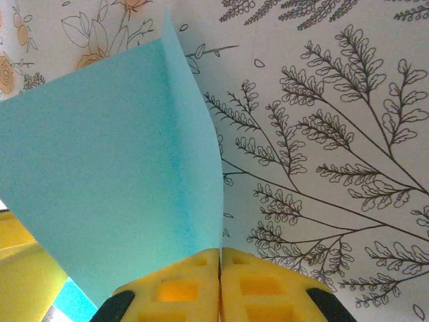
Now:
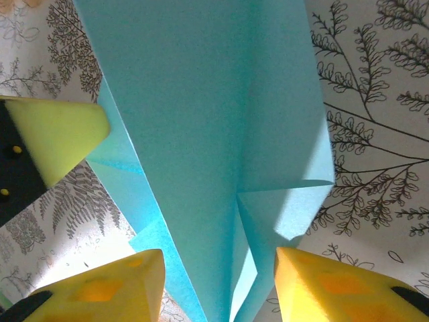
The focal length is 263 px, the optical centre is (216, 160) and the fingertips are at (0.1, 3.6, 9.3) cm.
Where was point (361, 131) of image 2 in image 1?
[291, 202]
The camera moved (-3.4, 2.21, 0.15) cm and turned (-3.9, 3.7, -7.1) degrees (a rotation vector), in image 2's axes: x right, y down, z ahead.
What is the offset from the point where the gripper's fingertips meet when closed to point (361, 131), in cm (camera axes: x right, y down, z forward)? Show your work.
In image 1: (291, 202)
Lens distortion: small
Without the rotation = (291, 202) rotated by (3.9, -3.7, 7.1) degrees = (268, 191)
Disparity in x = 268 − 361 = -93 px
Pixels from centre = 268 − 216 = 52 px
Depth = (focal length × move right − pixels from centre × move ahead) ÷ disparity = (263 × (-3.4) − 52 × 0.15) ÷ (-93) = (-894.2 − 7.8) ÷ (-93) = -902 ÷ (-93) = 9.7 cm
Right of the camera = (x − centre x) × depth ÷ focal length = (361 − 216) × 9.7 ÷ 263 = 5.3 cm
Down from the camera = (y − centre y) × depth ÷ focal length = (131 − 160) × 9.7 ÷ 263 = -1.1 cm
Offset = (right, down, depth) − fingertips = (5.3, -1.1, 9.7) − (0.1, 3.6, 9.3) = (5.2, -4.7, 0.4) cm
Between the fingers? no
